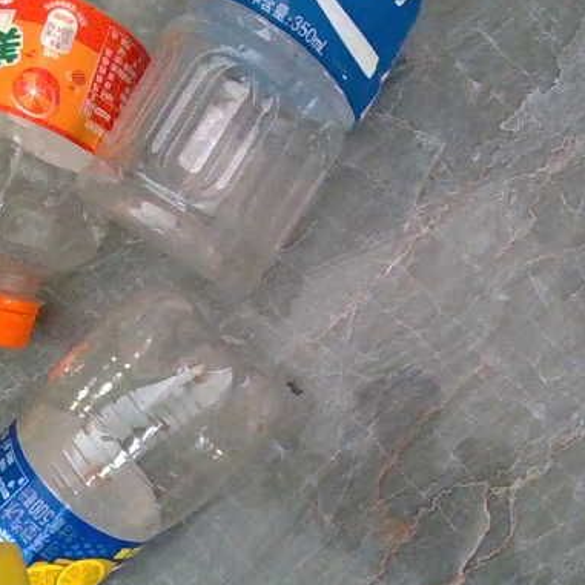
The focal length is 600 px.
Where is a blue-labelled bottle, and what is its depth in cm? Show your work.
Pixel: (223, 145)
Edges: (163, 38), (341, 147)
Size in the image = √((341 - 163)² + (147 - 38)²) = 209 px
True size ≈ 6.3 cm
Depth = focal length · true size / size in the image = 600 · 6.3 / 209 = 18.1 cm
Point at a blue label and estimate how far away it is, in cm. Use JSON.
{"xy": [353, 25], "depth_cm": 17.7}
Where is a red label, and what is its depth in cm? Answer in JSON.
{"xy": [46, 59], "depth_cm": 18.1}
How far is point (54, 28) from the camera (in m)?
0.182
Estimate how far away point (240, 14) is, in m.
0.171
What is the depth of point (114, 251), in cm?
23.2
